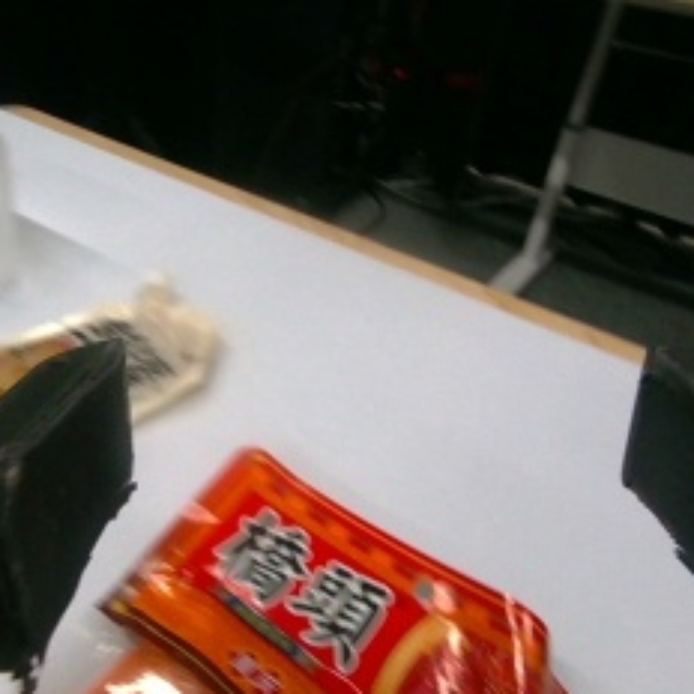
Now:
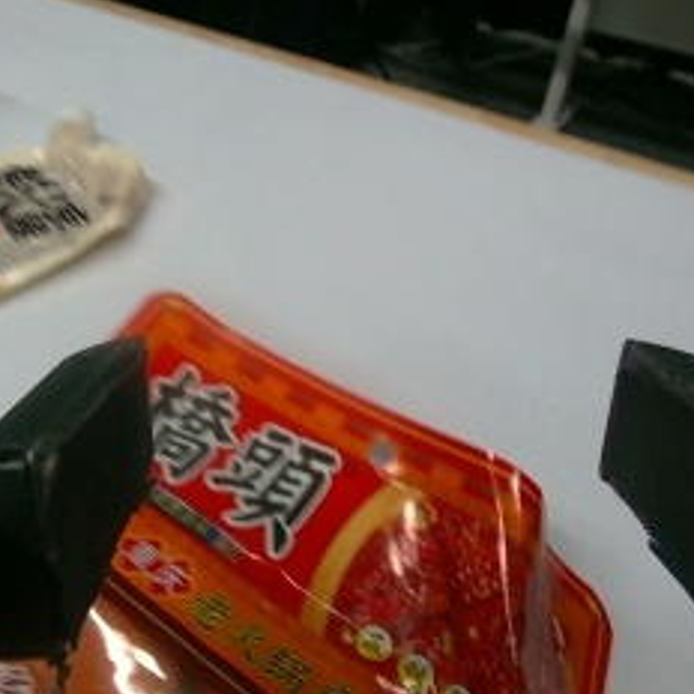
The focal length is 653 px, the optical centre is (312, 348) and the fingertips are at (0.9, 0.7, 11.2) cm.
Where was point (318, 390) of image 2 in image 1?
[372, 536]
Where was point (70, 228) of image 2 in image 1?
[158, 380]
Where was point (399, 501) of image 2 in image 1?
[439, 630]
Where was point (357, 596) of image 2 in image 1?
out of view
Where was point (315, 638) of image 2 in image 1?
out of view
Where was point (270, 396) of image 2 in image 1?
[335, 538]
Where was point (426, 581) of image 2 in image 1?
out of view
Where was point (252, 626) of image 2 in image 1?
out of view
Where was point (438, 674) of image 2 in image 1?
out of view
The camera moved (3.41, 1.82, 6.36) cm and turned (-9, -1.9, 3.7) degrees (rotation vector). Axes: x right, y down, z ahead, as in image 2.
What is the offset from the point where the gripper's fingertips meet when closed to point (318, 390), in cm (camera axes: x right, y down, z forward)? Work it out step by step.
In image 1: (372, 536)
Lens distortion: small
With the camera's turn undone = (372, 536) rotated by (9, 1.9, -3.7) degrees = (400, 425)
Shift in x = 400 - 318 = 82 px
Pixels from centre = 400 - 312 = 88 px
Depth = (focal length * move right - pixels from centre * move ahead) / shift = (653 * 3.41 - 88 * 6.36) / 82 = (2226.73 - 559.68) / 82 = 1667.05 / 82 = 20.3 cm
Right of the camera = (x - centre x) * depth / focal length = (318 - 312) * 20.3 / 653 = 0.2 cm
Down from the camera = (y - centre y) * depth / focal length = (390 - 348) * 20.3 / 653 = 1.3 cm
From the fingertips = (right, down, depth) - fingertips = (0.2, 1.3, 20.3) - (0.9, 0.7, 11.2) = (-0.7, 0.6, 9.1) cm
Would the fingertips close on that exact spot? no
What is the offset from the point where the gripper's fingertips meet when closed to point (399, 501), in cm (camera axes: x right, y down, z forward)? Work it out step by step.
In image 1: (439, 630)
Lens distortion: small
With the camera's turn undone = (439, 630) rotated by (9, 1.9, -3.7) degrees = (468, 508)
Shift in x = 468 - 399 = 69 px
Pixels from centre = 468 - 312 = 156 px
Depth = (focal length * move right - pixels from centre * move ahead) / shift = (653 * 3.41 - 156 * 6.36) / 69 = (2226.73 - 992.16) / 69 = 1234.57 / 69 = 17.9 cm
Right of the camera = (x - centre x) * depth / focal length = (399 - 312) * 17.9 / 653 = 2.4 cm
Down from the camera = (y - centre y) * depth / focal length = (501 - 348) * 17.9 / 653 = 4.2 cm
From the fingertips = (right, down, depth) - fingertips = (2.4, 4.2, 17.9) - (0.9, 0.7, 11.2) = (1.5, 3.5, 6.7) cm
Would the fingertips close on that exact spot? no
